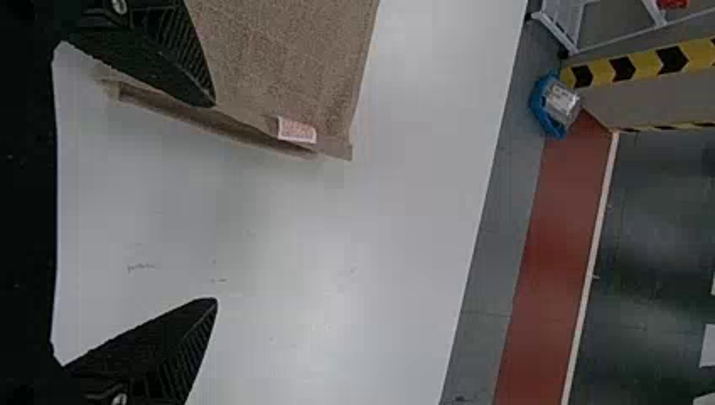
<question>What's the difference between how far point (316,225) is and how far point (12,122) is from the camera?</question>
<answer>0.199m</answer>
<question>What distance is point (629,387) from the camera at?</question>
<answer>3.120m</answer>
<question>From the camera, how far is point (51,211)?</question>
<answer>0.099m</answer>
